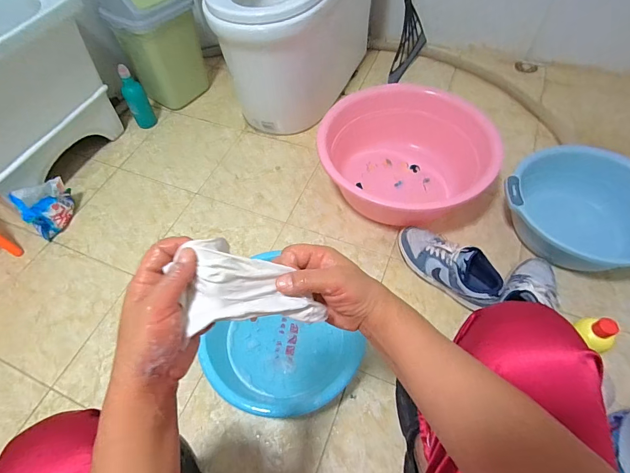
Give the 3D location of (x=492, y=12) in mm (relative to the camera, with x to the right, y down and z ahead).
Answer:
(682, -866, 1429)

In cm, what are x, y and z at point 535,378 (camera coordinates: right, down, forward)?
(19.0, 12.3, 32.2)

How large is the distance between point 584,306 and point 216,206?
996mm

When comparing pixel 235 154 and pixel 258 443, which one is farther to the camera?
pixel 235 154

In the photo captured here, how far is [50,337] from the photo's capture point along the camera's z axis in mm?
869

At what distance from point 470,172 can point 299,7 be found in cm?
65.8

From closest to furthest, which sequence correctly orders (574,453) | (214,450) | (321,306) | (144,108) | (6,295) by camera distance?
(574,453)
(321,306)
(214,450)
(6,295)
(144,108)

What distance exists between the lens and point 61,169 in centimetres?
109.1

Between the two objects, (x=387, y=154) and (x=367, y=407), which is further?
(x=387, y=154)

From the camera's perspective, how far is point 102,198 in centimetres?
111.5

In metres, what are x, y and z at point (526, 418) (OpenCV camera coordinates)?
(0.155, 0.134, 0.273)

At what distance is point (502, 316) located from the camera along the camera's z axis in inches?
14.73

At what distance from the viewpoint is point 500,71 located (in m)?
1.410

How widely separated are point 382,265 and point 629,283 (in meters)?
0.583

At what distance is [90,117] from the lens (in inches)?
43.92

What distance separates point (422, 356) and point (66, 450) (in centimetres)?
31.9

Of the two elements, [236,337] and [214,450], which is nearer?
[214,450]

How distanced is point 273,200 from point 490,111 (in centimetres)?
84.8

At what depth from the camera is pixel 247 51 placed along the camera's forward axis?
1.026m

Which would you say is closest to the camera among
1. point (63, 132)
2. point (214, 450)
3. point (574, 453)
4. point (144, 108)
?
point (574, 453)

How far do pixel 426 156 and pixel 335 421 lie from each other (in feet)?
2.602

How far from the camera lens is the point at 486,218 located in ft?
3.388

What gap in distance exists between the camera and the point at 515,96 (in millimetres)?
1275
